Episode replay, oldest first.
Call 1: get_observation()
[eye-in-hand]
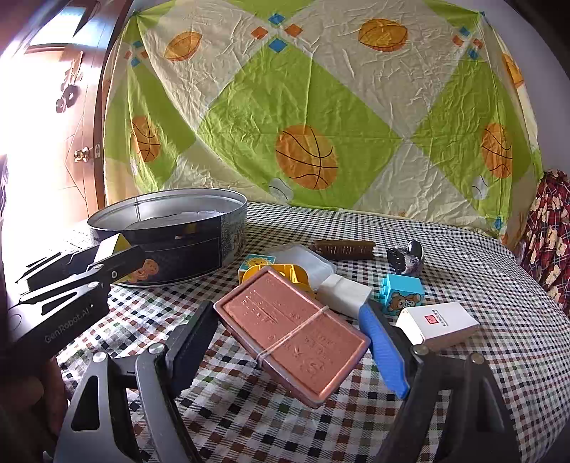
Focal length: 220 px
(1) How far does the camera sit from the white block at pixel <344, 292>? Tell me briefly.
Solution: Looks like 199 millimeters.
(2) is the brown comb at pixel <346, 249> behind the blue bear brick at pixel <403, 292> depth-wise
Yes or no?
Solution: yes
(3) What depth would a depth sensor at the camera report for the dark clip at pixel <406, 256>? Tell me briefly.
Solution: Close to 261 millimeters.
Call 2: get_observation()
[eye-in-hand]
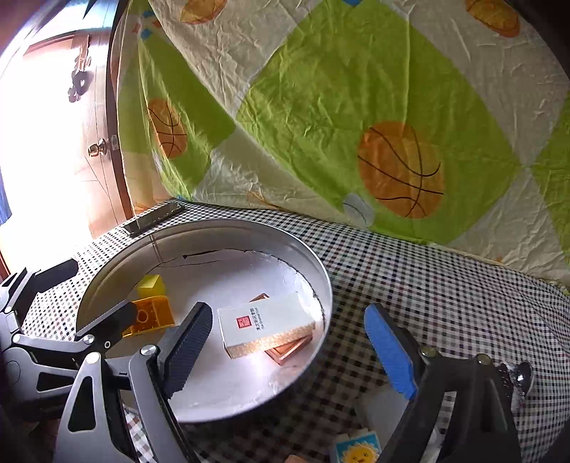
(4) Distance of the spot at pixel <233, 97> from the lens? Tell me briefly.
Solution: Close to 335 millimeters.
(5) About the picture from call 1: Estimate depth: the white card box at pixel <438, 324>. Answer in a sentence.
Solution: That's 144 millimeters.
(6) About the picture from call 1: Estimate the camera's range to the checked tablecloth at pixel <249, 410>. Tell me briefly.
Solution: Looks like 107 millimeters.
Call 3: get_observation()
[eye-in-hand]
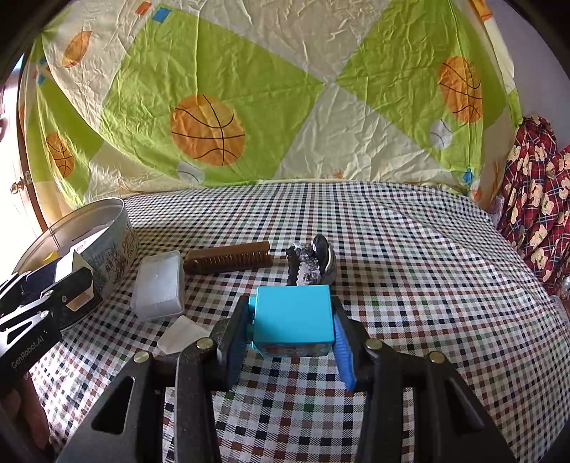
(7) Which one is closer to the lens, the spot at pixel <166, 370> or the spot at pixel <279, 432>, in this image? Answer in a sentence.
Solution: The spot at pixel <166, 370> is nearer.
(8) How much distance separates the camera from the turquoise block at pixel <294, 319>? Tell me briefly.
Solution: Looks like 98 millimeters.
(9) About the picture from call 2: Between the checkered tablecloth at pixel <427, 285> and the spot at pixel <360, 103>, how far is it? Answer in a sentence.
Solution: My estimate is 288 millimeters.
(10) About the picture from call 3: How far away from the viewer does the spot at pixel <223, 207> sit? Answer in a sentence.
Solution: The spot at pixel <223, 207> sits about 372 millimeters away.
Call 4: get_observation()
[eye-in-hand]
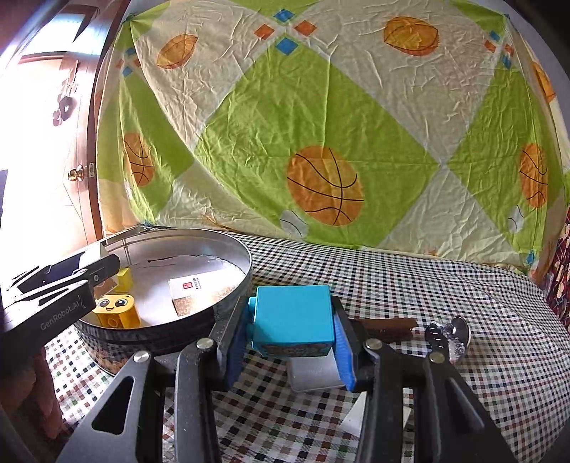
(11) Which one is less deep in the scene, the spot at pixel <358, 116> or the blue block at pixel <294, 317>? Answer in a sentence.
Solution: The blue block at pixel <294, 317> is closest.
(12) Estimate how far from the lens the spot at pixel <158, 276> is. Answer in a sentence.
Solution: The depth is 314 millimeters.
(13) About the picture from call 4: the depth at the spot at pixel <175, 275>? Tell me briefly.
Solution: Depth: 324 millimeters.
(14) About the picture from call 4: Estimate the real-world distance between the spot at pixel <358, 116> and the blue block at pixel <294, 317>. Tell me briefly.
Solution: Estimated: 390 millimeters.
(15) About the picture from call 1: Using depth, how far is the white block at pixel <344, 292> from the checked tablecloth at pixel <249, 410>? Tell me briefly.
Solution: Somewhere around 134 millimeters.
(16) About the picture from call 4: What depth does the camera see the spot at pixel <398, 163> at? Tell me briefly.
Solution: Somewhere near 359 millimeters.
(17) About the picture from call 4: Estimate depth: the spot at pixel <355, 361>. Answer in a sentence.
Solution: Its depth is about 65 millimeters.
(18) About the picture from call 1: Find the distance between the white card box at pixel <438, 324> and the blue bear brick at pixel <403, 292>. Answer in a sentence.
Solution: That's roughly 50 millimeters.
